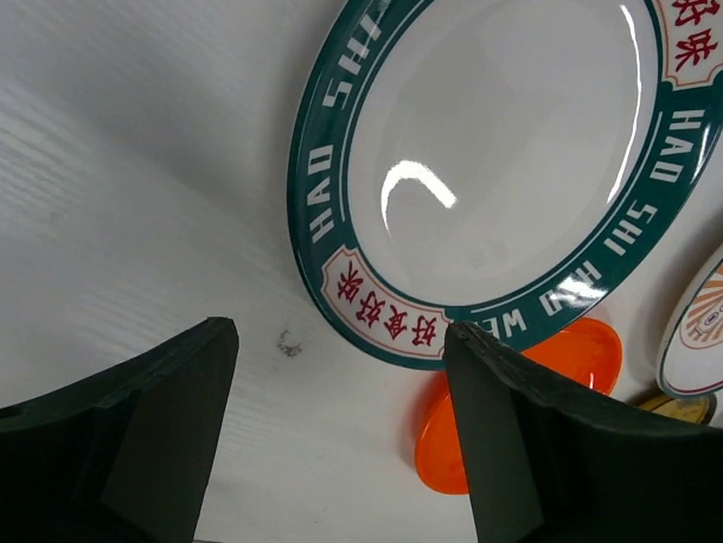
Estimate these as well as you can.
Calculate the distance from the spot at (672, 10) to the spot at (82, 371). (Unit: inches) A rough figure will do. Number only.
10
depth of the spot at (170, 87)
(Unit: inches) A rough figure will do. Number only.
5
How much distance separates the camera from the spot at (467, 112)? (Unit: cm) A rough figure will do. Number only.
18
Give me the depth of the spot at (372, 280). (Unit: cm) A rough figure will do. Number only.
20
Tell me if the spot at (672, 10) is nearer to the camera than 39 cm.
yes
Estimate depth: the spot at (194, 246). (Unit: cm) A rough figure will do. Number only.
17
